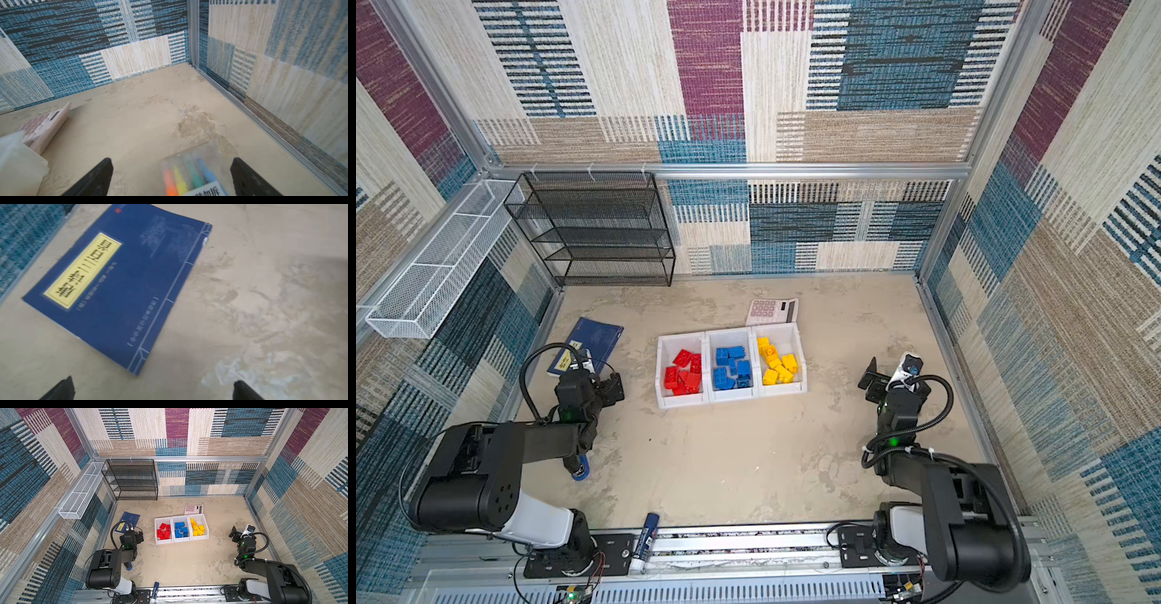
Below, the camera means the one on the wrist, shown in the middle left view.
Measured at the fingertips, my distance to the blue book at (120, 285) is 10.6 centimetres.
